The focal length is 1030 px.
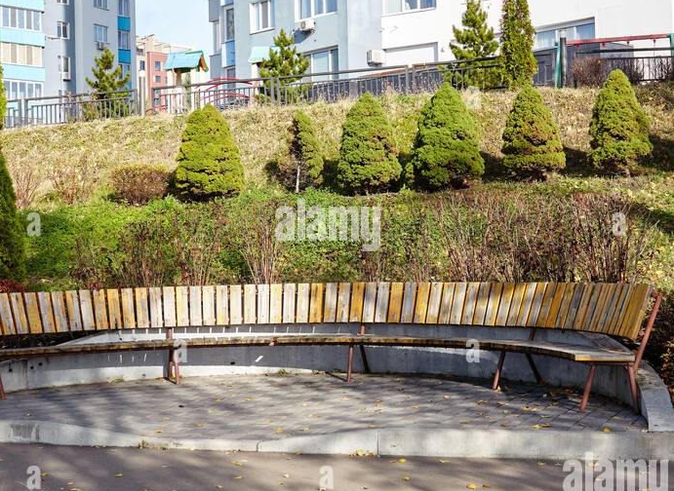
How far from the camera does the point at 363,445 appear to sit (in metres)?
8.41

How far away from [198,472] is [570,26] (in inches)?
1267

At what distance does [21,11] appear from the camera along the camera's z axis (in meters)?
67.2

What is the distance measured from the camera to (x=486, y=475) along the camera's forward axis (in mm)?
7541

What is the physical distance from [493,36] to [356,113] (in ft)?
41.5

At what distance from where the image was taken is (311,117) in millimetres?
27916

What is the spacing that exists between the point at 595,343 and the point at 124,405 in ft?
15.9

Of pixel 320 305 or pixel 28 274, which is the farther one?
pixel 28 274

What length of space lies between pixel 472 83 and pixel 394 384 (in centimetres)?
1800

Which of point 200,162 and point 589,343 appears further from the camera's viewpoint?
point 200,162

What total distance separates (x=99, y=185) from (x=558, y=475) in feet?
68.1

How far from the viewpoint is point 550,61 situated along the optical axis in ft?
96.3

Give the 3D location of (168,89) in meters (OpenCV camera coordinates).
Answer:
(-5.45, -5.05, 33.24)

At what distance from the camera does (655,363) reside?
10.5 metres

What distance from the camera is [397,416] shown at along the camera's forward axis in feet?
30.9

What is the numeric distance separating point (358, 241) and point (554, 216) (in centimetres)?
357

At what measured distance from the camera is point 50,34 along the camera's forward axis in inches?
2727

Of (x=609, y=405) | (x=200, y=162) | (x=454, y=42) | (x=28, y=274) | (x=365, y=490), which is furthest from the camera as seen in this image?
(x=454, y=42)

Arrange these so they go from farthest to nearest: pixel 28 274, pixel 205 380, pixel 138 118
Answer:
pixel 138 118, pixel 28 274, pixel 205 380

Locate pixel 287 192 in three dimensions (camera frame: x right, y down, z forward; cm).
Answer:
(-116, -124, 2398)

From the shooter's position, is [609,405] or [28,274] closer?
[609,405]

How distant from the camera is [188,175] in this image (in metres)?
24.0

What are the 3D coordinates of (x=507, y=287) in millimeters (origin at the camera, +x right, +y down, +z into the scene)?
(1883, 470, 11338)
